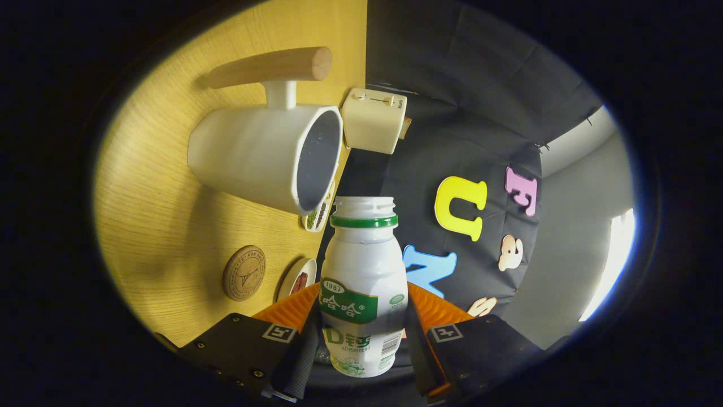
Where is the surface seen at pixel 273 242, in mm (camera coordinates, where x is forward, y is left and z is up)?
(251, 137, -54)

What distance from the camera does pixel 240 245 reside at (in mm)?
168

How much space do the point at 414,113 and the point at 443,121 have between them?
0.488 ft

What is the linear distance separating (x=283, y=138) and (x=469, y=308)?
1.014 m

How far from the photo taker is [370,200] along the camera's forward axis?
0.321 feet

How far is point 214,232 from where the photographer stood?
12.3 cm

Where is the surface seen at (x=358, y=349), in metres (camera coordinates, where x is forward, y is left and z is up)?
(0.090, 0.004, -0.106)

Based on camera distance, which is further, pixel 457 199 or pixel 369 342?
pixel 457 199

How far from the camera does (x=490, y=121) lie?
0.703 meters

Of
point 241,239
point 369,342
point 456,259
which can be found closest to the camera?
point 369,342

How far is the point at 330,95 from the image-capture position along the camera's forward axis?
12.27 inches

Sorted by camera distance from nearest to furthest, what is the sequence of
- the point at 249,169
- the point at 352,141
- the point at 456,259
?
the point at 249,169 < the point at 352,141 < the point at 456,259

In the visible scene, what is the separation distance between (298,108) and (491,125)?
1069 millimetres

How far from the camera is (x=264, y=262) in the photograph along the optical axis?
8.58 inches

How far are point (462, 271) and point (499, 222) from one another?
1.037 ft

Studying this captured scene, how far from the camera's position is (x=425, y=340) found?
0.220 ft

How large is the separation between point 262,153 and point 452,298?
91.0 centimetres

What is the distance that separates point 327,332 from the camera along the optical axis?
0.333 ft

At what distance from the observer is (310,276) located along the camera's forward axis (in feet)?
1.361

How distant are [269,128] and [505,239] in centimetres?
98.6

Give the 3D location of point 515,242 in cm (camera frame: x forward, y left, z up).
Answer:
(69.6, -76.9, -18.3)

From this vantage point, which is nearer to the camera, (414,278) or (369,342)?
(369,342)
